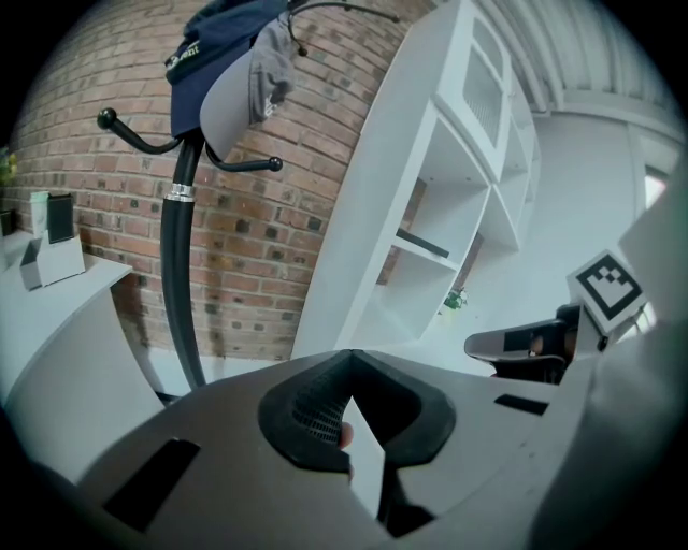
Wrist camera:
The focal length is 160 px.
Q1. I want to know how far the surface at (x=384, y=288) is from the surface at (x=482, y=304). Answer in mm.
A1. 721

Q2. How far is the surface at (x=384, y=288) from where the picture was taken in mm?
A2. 604

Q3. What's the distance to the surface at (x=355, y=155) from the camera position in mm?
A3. 370

